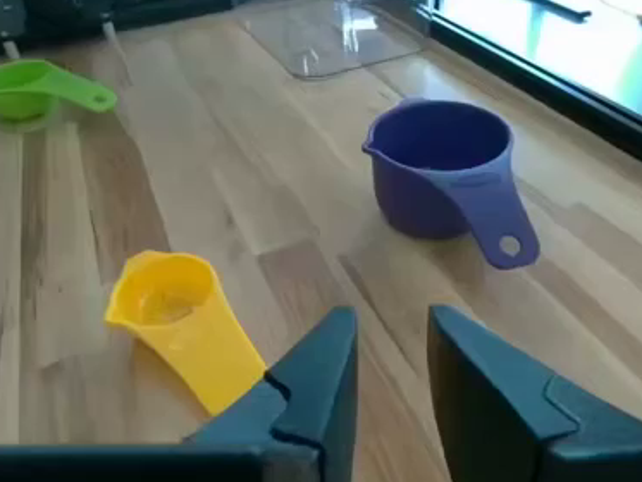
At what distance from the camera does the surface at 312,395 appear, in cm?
6.9cm
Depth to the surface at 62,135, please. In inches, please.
18.9in
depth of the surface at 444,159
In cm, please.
36.2cm
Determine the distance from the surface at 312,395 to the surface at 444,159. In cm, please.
31.4cm
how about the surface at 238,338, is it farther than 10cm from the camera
yes
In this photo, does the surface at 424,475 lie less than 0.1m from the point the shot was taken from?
no
